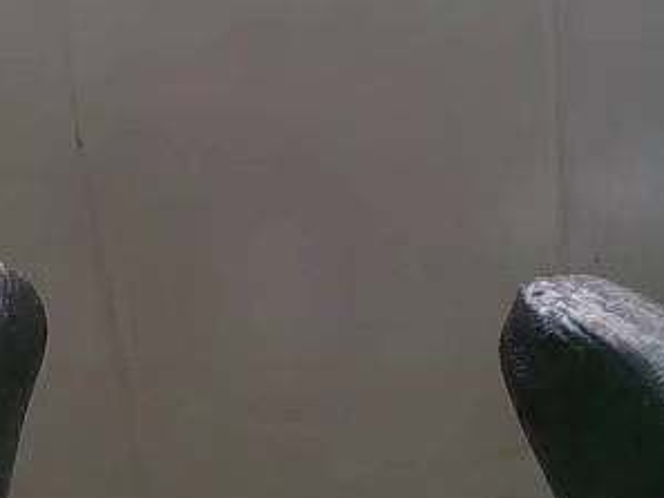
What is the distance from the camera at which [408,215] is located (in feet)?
1.241

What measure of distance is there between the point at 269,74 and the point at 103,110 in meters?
0.064

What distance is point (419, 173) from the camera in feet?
1.230

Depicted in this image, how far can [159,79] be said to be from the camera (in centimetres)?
33.1

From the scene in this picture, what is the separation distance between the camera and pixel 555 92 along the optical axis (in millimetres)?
385

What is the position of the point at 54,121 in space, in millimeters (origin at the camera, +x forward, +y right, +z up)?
(322, -101, 47)

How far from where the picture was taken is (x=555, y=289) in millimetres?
99

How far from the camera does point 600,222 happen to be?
1.342ft

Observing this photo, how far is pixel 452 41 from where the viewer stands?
0.364m

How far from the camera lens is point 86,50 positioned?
0.319m

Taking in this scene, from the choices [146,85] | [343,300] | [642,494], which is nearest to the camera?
[642,494]

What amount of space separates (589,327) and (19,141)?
0.894ft

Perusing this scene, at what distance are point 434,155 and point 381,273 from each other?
0.053 metres

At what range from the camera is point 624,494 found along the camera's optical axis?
0.083m

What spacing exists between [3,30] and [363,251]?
0.541 ft

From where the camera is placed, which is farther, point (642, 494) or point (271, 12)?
point (271, 12)

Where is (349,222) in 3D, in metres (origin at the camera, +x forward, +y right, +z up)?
(0.371, 0.006, 0.011)

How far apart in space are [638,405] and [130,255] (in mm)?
285

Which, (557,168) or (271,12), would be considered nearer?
(271,12)

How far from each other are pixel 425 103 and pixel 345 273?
75mm

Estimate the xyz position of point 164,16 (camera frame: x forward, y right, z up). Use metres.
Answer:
(0.325, -0.061, 0.085)

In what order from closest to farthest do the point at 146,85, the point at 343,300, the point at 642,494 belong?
the point at 642,494 → the point at 146,85 → the point at 343,300

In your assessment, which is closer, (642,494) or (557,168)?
(642,494)
